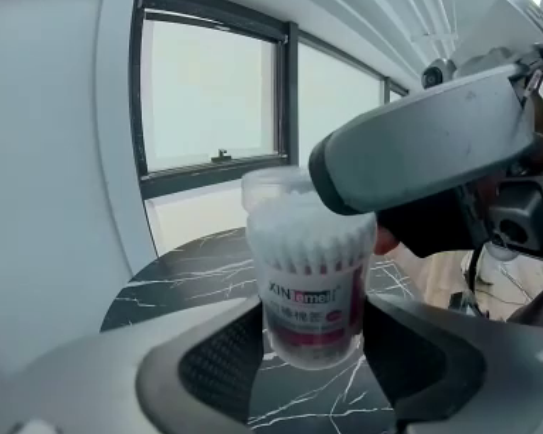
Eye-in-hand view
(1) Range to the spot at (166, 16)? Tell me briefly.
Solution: Depth: 0.67 m.
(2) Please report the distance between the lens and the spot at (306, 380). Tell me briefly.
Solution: Approximately 0.32 m.
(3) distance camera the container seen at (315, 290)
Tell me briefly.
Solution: I'd say 0.07 m.
